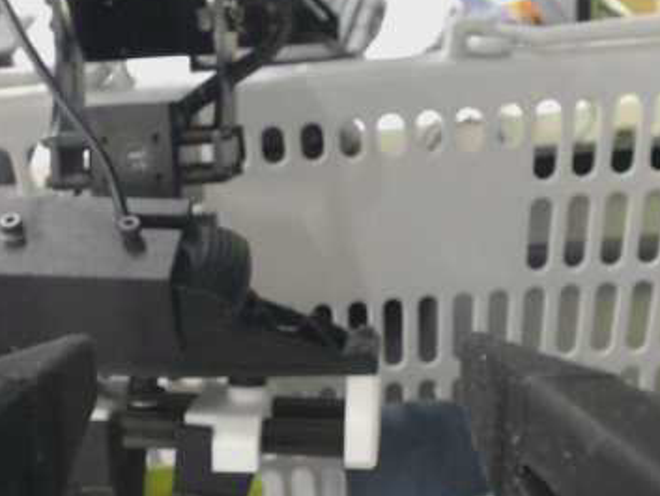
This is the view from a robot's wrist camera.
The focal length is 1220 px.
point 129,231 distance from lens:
11.9 inches.
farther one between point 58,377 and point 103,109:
Point 103,109.
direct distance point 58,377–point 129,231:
6.0 inches.
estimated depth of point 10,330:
12.0 inches.
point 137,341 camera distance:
11.9 inches.
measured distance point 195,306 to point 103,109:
3.0 inches.
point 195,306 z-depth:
11.8 inches.
